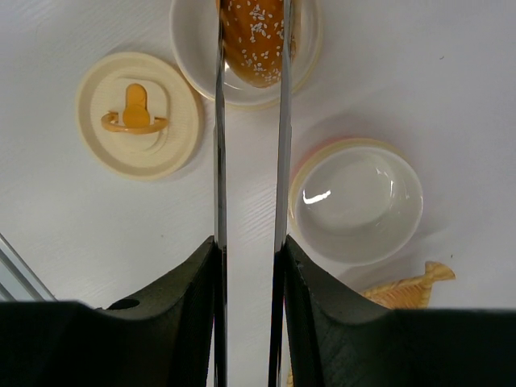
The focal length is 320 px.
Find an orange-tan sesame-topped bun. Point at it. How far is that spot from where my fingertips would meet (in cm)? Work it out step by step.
Where the fingertips would meet: at (250, 239), depth ≈ 14.9 cm
Orange-tan sesame-topped bun: at (253, 22), depth ≈ 15.8 cm
Ahead = object depth - fingertip depth = 15.8 - 14.9 = 0.9 cm
Right of the fingertips ≈ 0.1 cm
Down from the fingertips ≈ -10.8 cm
Distance = √(ahead² + right² + down²) = √(0.9² + 0.1² + (-10.8)²) = 10.8 cm
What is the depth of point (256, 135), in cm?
30.1
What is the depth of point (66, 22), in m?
0.273
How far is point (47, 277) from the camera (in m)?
0.356
